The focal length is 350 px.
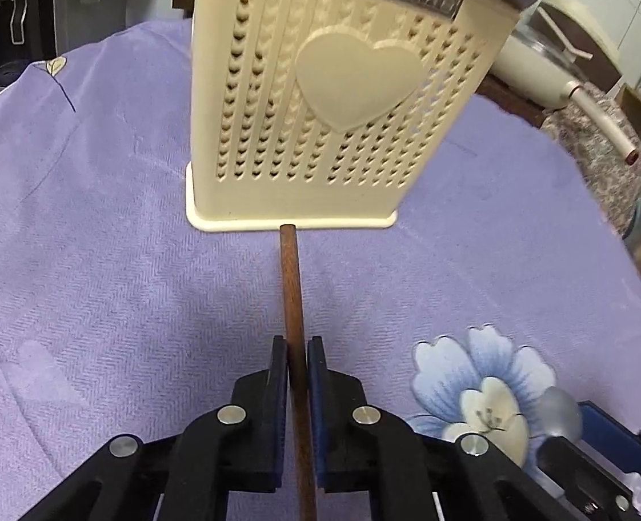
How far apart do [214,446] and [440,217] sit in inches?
8.89

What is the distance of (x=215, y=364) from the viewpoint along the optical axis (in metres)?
0.145

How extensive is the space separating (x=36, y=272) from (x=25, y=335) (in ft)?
0.118

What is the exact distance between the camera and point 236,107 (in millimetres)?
129

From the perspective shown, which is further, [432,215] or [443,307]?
[432,215]

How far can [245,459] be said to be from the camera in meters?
0.068

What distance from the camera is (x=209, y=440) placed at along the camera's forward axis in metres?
0.068

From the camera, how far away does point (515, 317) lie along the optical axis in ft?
0.692

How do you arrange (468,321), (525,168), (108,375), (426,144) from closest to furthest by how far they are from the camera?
(108,375), (426,144), (468,321), (525,168)

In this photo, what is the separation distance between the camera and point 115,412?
118 mm

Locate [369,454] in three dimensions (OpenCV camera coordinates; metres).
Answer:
(0.012, 0.046, 0.073)

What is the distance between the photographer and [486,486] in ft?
0.181

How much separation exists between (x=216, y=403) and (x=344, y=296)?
8.6 cm

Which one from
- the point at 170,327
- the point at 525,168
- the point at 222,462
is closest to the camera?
the point at 222,462

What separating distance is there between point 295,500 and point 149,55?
38.1 cm

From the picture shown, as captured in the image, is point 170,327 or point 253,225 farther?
point 253,225

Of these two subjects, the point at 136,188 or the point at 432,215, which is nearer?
the point at 136,188

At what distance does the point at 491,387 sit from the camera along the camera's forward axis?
0.175 metres

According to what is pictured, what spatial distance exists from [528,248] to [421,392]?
0.567 ft

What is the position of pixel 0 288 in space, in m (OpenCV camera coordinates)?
(-0.165, 0.016, 0.125)

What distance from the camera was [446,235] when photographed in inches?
9.41

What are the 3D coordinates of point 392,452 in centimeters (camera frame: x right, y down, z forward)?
(1.6, 4.2, 6.8)

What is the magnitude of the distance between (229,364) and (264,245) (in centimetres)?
7.0
